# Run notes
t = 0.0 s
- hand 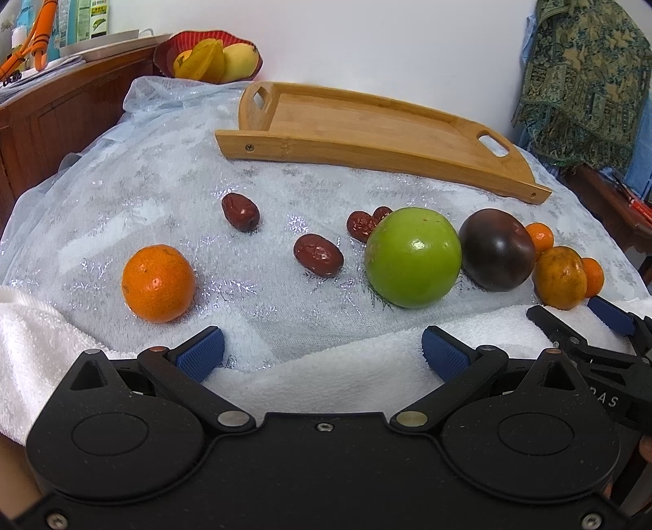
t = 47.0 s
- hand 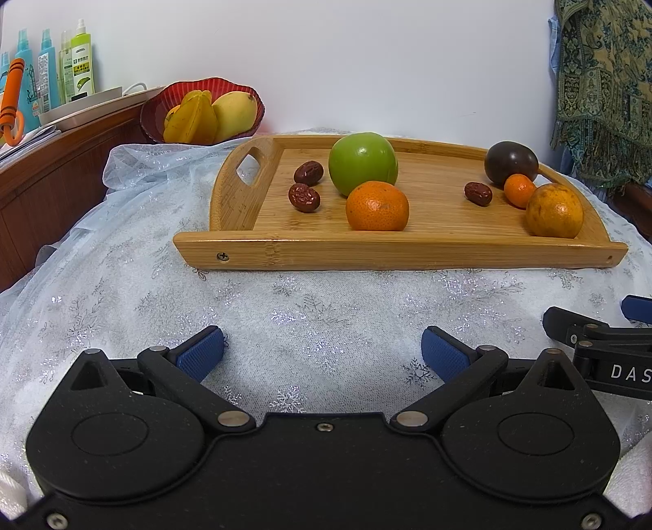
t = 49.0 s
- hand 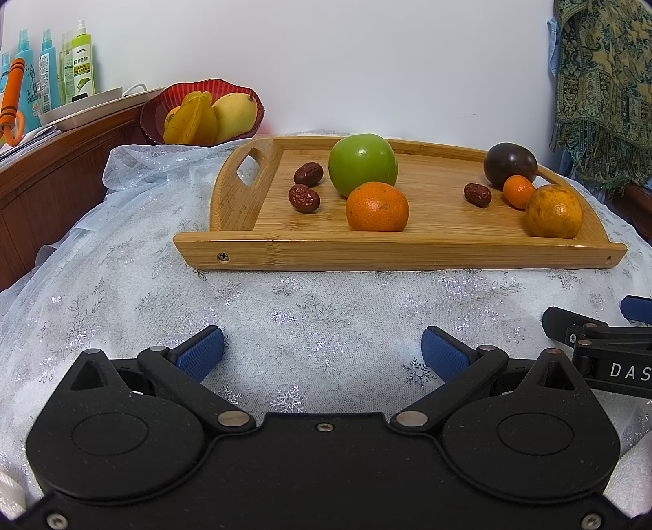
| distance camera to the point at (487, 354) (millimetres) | 85 |
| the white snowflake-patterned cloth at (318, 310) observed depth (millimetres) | 168 |
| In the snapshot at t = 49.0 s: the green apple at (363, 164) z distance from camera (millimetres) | 230 |
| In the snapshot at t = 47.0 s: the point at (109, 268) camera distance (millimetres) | 201 |
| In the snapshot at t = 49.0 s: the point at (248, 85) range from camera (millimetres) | 559 |
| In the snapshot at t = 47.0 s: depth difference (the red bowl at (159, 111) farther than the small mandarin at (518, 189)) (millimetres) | 182 |
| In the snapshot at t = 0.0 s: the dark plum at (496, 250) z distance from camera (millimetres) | 183 |
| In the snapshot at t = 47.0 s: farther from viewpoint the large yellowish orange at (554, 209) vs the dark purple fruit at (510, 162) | dark purple fruit |
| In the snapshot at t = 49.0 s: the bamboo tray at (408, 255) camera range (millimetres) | 181 |
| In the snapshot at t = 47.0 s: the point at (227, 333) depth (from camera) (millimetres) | 155 |
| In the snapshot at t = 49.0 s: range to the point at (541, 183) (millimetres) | 312 |
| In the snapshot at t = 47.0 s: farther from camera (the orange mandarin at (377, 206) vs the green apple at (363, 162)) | green apple |
